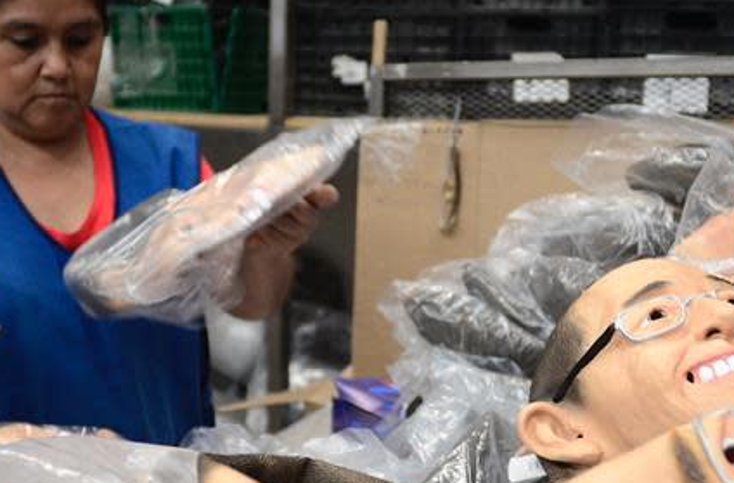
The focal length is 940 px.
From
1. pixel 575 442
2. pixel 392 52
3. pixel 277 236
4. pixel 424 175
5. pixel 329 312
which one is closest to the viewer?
pixel 575 442

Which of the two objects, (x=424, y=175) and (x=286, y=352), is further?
(x=286, y=352)

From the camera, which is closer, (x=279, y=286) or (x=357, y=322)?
(x=279, y=286)

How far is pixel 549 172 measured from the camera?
1698mm

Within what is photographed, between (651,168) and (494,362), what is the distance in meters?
0.37

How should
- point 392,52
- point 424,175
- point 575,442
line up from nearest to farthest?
point 575,442 < point 424,175 < point 392,52

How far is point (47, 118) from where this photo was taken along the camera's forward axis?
1.44 m

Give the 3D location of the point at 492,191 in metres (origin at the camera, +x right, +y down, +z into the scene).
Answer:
(0.24, -0.09, 1.76)

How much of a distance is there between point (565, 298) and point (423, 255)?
2.12ft

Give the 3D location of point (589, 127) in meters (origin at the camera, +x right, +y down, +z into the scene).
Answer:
(0.36, -0.18, 1.51)

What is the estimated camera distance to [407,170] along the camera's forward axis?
185 cm

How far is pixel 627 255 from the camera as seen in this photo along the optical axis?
125cm

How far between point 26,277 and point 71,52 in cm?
34

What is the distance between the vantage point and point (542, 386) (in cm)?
86

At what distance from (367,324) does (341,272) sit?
1.22m

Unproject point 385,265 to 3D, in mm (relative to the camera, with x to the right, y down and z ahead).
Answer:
(37, 49, 1885)

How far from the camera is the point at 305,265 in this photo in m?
3.13

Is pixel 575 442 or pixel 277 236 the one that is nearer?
pixel 575 442

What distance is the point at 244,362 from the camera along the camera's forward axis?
290 centimetres

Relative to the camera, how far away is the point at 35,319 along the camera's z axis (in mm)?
1421

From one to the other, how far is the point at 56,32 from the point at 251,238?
16.2 inches

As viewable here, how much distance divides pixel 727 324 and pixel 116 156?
1099mm

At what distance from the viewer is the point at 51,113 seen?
143 cm
